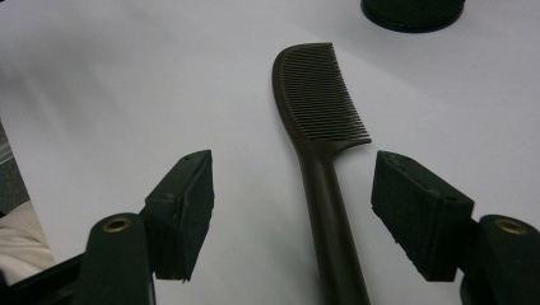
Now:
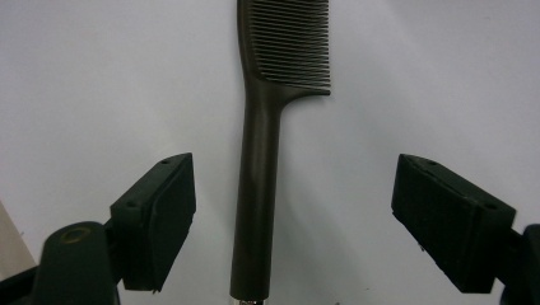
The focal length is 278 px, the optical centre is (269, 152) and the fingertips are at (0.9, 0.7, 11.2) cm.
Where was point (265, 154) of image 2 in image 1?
[330, 196]
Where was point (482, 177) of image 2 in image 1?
out of view
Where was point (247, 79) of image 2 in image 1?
[295, 142]
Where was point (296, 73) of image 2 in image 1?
[335, 130]
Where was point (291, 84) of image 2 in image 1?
[334, 139]
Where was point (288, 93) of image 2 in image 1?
[334, 146]
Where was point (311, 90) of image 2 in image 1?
[354, 141]
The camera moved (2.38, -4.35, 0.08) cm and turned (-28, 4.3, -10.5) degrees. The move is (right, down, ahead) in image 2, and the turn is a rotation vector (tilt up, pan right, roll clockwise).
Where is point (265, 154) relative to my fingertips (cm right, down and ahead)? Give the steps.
Match in image 1: (330, 196)
Lens distortion: small
Without the rotation = (330, 196) rotated by (28, -4.3, 10.5) degrees = (314, 66)
Parallax in y = 66 - 154 = -88 px
Pixels from centre = 66 - 152 = -86 px
Depth = (focal length * move down - pixels from centre * move ahead) / parallax = (278 * (-4.35) - (-86) * 0.08) / (-88) = (-1209.3 - (-6.88)) / (-88) = -1202.42 / (-88) = 13.7 cm
Right of the camera = (x - centre x) * depth / focal length = (265 - 269) * 13.7 / 278 = -0.2 cm
Down from the camera = (y - centre y) * depth / focal length = (154 - 152) * 13.7 / 278 = 0.1 cm
Offset = (right, down, depth) - fingertips = (-0.2, 0.1, 13.7) - (0.9, 0.7, 11.2) = (-1.1, -0.6, 2.5) cm
Between the fingers? no
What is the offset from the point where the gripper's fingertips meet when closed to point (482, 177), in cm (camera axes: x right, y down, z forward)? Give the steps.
Match in image 1: out of view, so can't triangulate
Estimated depth ≈ 15.2 cm
Right of the camera ≈ 11.8 cm
Down from the camera ≈ 1.4 cm
Offset = (right, down, depth) - fingertips = (11.8, 1.4, 15.2) - (0.9, 0.7, 11.2) = (10.9, 0.7, 4.0) cm
Between the fingers? no
